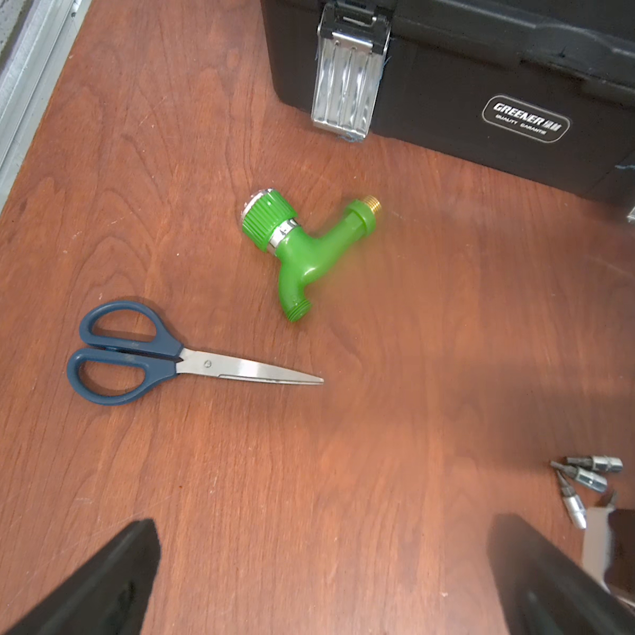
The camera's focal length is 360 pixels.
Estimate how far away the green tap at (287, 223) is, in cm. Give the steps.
True span ≈ 7.1 cm
Endpoints: (253, 196), (336, 262)
Span in the image = √((336 − 253)² + (262 − 196)²) = 106 px
Depth = focal length × true span / span in the image = 360 × 7.1 / 106 = 24.1 cm
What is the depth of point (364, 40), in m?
0.230
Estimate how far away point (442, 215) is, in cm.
29.5
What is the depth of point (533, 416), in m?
0.253
